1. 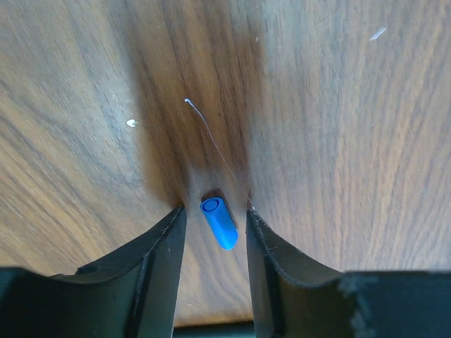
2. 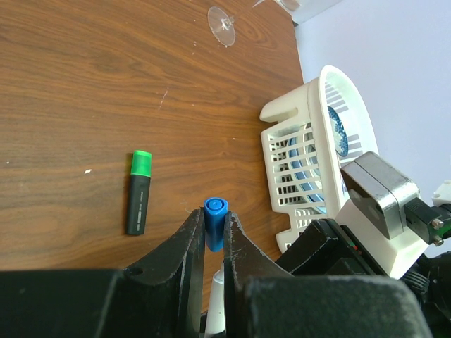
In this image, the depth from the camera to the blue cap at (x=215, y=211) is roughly 0.13 meters.
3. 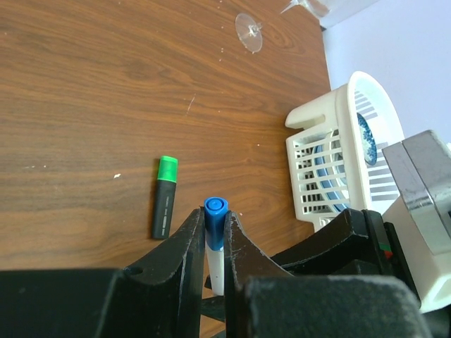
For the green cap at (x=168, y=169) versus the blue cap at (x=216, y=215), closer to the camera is the blue cap.
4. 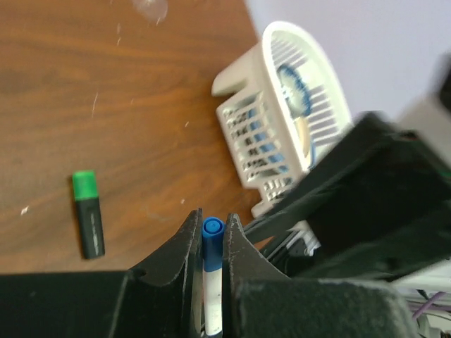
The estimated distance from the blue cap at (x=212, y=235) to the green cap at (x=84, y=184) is 0.26 meters.
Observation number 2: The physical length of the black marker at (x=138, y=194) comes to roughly 0.11 meters.
